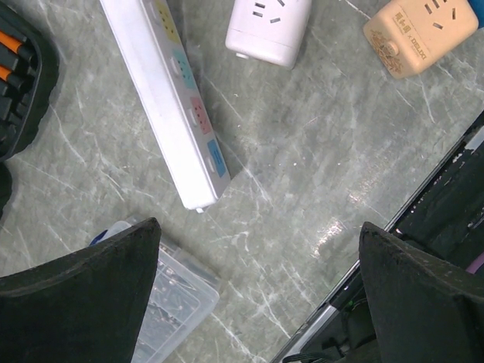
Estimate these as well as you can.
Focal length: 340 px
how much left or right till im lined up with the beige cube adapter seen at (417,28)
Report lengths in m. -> Should be 0.112m right.
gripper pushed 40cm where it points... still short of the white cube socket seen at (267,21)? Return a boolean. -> False
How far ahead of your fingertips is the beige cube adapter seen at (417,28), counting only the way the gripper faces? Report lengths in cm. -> The beige cube adapter seen at (417,28) is 16.7cm ahead.
